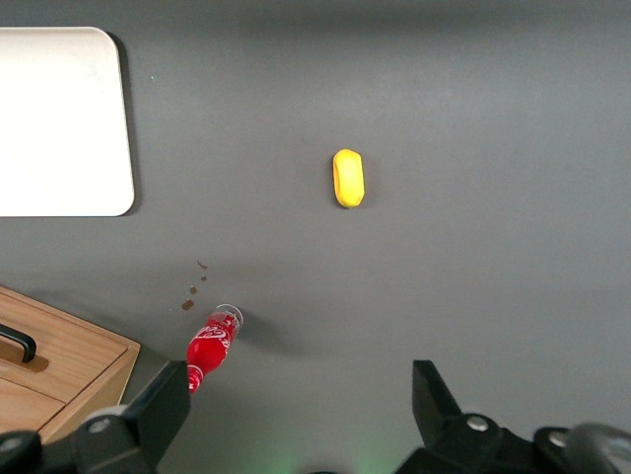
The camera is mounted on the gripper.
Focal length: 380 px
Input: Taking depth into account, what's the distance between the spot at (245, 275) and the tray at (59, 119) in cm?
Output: roughly 36.2cm
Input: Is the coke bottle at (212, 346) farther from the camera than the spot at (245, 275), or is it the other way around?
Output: the spot at (245, 275)
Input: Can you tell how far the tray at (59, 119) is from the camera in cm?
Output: roughly 56.2cm
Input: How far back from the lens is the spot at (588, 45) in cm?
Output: roughly 53.6cm
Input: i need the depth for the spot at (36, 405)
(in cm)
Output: roughly 45.4cm
